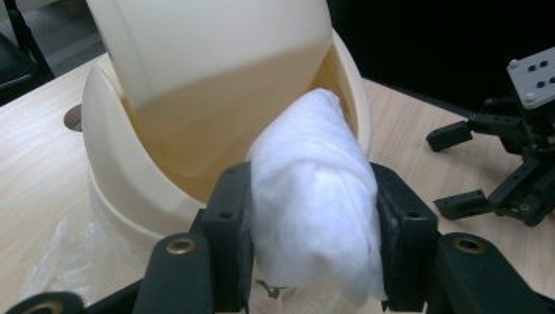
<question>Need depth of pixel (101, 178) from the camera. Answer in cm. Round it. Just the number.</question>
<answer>13</answer>
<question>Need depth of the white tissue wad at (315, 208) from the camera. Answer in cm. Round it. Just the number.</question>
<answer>8</answer>
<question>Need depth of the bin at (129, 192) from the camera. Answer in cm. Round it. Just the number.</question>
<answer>12</answer>
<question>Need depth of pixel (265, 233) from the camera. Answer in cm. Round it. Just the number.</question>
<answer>9</answer>
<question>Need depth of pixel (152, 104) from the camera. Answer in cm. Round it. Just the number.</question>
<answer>12</answer>
